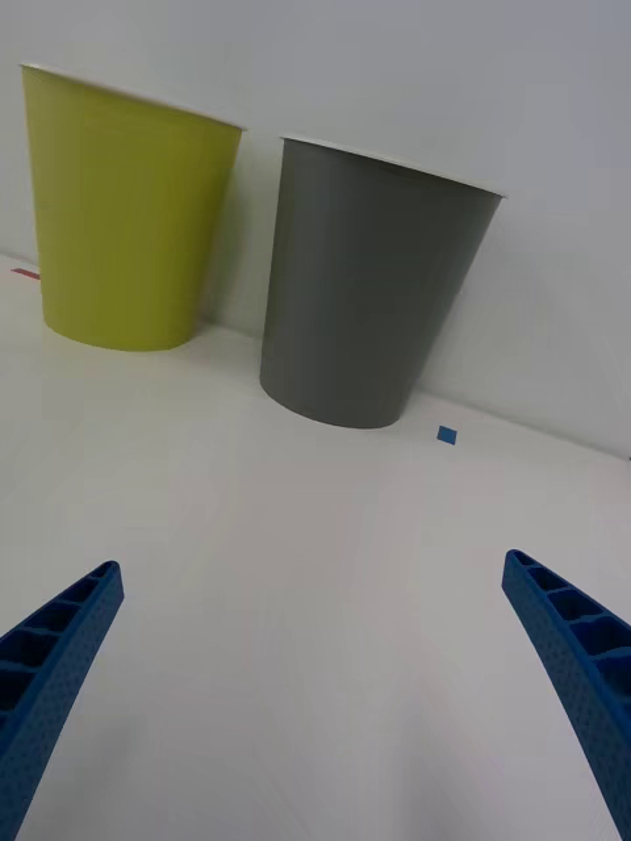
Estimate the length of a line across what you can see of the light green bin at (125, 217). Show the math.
True size ≈ 23.1 cm
Opposite edges: (73, 338), (132, 96)
Size in the image = √((132 − 73)² + (338 − 96)²) = 249 px
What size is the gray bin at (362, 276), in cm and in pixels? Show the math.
True size ≈ 22.8 cm
Opposite edges: (327, 422), (394, 163)
Size in the image = √((394 − 327)² + (422 − 163)²) = 268 px
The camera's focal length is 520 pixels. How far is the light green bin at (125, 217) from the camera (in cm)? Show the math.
Depth = focal length × true size ÷ size in the image = 520 × 23.1 ÷ 249 = 48.2 cm
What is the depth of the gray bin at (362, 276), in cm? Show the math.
Depth = focal length × true size ÷ size in the image = 520 × 22.8 ÷ 268 = 44.2 cm
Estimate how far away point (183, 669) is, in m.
0.233
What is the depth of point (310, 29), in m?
0.510
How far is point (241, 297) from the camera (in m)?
0.651
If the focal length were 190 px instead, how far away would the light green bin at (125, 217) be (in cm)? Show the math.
Depth = focal length × true size ÷ size in the image = 190 × 23.1 ÷ 249 = 17.6 cm
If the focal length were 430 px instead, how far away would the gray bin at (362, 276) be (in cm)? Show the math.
Depth = focal length × true size ÷ size in the image = 430 × 22.8 ÷ 268 = 36.6 cm
